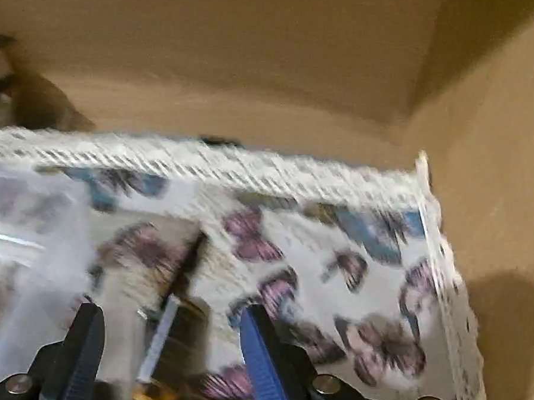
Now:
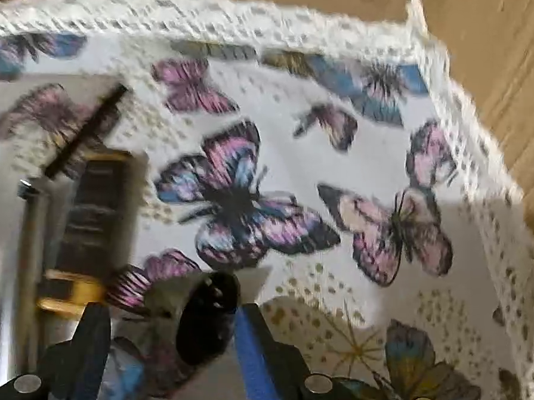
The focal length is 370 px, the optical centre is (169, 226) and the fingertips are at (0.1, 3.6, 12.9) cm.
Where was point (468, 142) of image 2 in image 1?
[446, 280]
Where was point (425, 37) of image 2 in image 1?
[427, 192]
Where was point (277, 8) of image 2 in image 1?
[315, 163]
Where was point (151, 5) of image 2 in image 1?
[219, 157]
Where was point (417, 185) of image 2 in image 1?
[406, 313]
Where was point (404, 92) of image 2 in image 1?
[406, 235]
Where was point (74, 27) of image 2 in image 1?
[157, 167]
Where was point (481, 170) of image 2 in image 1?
[453, 302]
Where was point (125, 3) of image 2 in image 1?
[199, 152]
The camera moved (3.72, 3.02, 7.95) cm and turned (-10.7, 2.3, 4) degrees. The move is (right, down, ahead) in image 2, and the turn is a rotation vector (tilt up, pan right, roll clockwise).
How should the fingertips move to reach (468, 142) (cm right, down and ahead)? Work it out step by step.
Match in image 1: (446, 280)
Lens distortion: too large to triangulate
Depth by eye ≈ 14.5 cm
Right of the camera ≈ 15.9 cm
Down from the camera ≈ -4.4 cm
Offset = (right, down, depth) - fingertips = (15.9, -4.4, 14.5) - (0.1, 3.6, 12.9) = (15.8, -8.0, 1.6) cm
Is that point where the fingertips would close? no
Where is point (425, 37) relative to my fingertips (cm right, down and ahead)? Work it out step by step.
Match in image 1: (427, 192)
Lens distortion: too large to triangulate
Depth by eye ≈ 16.8 cm
Right of the camera ≈ 16.1 cm
Down from the camera ≈ -11.9 cm
Offset = (right, down, depth) - fingertips = (16.1, -11.9, 16.8) - (0.1, 3.6, 12.9) = (16.0, -15.5, 3.9) cm
Is that point where the fingertips would close? no
